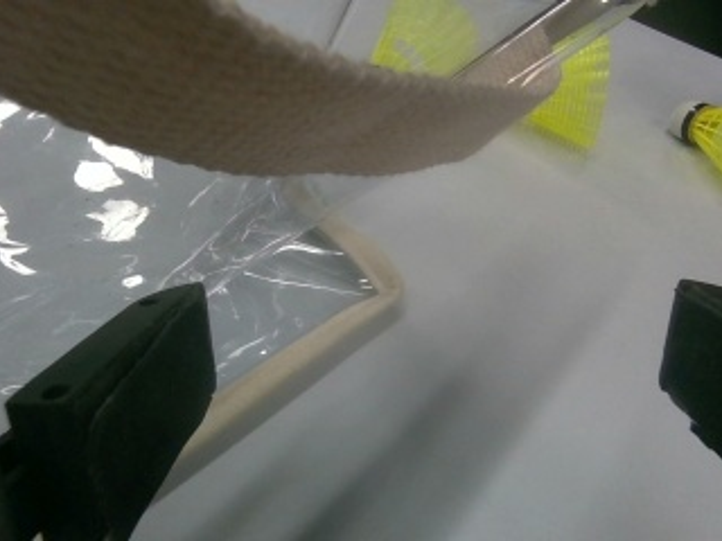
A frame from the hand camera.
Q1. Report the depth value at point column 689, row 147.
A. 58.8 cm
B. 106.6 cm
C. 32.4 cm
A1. C

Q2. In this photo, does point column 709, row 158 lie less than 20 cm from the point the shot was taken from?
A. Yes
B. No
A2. B

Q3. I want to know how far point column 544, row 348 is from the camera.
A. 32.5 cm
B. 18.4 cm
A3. B

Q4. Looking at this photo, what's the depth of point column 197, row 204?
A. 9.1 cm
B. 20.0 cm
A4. B

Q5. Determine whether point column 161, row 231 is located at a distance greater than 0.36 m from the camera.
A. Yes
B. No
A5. B

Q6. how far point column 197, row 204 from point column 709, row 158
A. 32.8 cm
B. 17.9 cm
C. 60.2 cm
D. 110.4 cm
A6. A

